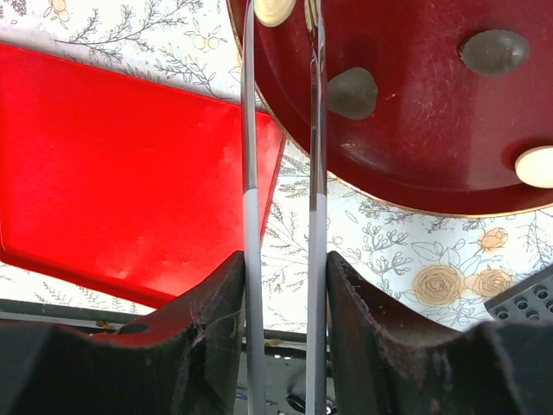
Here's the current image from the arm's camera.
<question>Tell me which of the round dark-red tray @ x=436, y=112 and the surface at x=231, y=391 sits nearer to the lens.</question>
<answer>the surface at x=231, y=391</answer>
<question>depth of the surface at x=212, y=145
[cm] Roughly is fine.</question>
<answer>approximately 29 centimeters</answer>
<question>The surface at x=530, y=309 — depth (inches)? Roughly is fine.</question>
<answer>approximately 11 inches</answer>
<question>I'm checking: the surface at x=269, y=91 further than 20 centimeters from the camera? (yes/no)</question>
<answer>yes</answer>
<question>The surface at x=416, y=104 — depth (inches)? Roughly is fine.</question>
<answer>approximately 10 inches</answer>
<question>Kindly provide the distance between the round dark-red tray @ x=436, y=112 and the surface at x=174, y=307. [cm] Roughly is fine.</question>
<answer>approximately 22 centimeters</answer>
